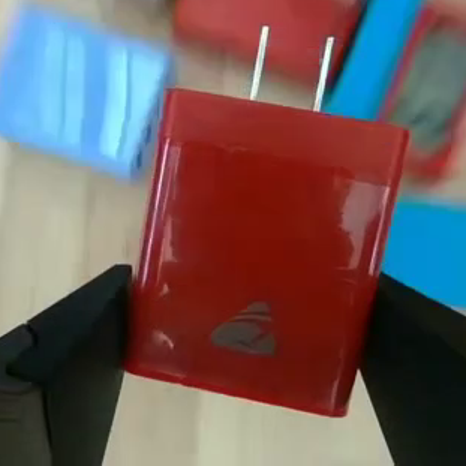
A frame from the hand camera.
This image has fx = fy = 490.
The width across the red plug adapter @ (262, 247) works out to 4.4 centimetres.
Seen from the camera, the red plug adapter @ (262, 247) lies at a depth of 9.0 centimetres.
